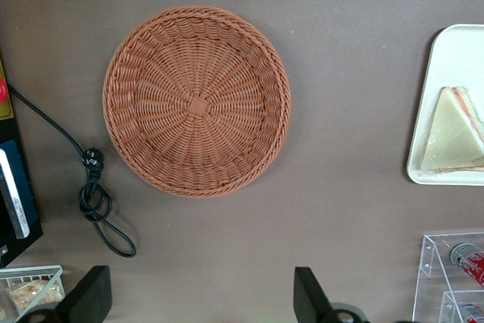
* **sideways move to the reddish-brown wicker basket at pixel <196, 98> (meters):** 0.038 left
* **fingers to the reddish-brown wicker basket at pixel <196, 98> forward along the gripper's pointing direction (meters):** 0.380
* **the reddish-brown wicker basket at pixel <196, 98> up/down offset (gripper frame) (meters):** 0.113 up
